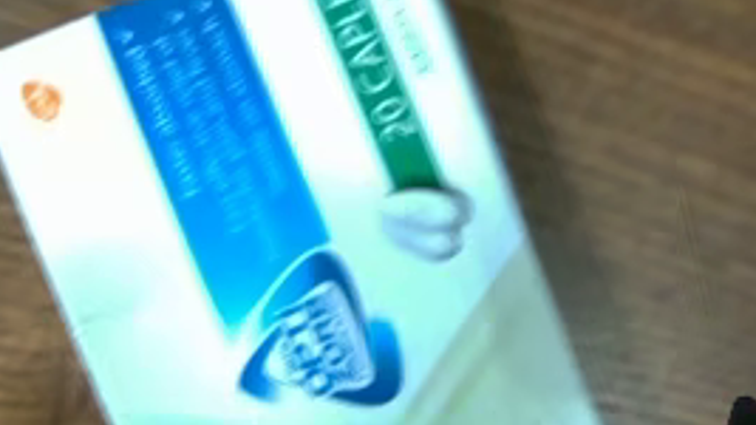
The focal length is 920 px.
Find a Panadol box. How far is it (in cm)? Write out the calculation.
Location: (242, 131)
Opposite edges: (112, 420), (530, 253)
Size in the image = √((530 - 112)² + (420 - 253)²) = 450 px
True size ≈ 4.9 cm
Distance = focal length · true size / size in the image = 920 · 4.9 / 450 = 10.0 cm
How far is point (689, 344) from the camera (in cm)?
13.0
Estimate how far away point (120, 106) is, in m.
0.100
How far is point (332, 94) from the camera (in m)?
0.101
